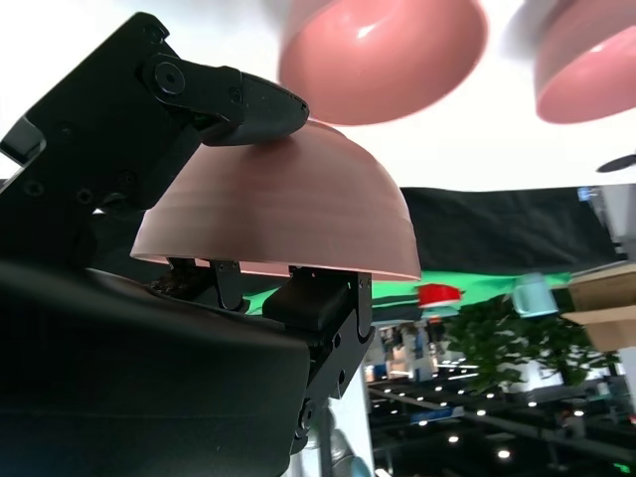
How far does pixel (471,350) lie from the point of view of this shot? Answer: Somewhere near 3.75 m.
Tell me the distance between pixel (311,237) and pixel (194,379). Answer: Around 0.05 m, point to point.
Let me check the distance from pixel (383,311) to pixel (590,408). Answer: About 4.67 m, straight-line.
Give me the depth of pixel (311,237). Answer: It's roughly 0.11 m from the lens.
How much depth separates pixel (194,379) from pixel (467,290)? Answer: About 0.88 m.
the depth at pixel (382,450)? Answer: Looks like 5.01 m.
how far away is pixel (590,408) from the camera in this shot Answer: 4.44 m or so.
